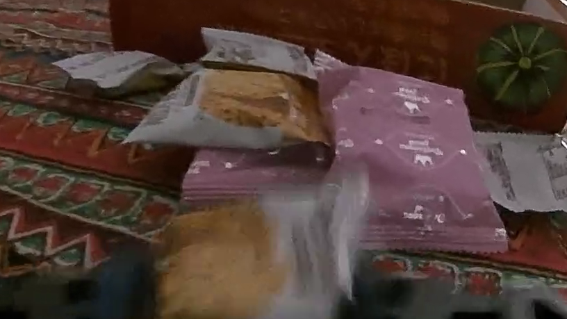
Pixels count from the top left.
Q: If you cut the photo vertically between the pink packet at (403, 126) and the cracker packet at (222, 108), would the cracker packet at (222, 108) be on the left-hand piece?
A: Yes
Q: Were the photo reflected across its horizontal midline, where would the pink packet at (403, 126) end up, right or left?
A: Right
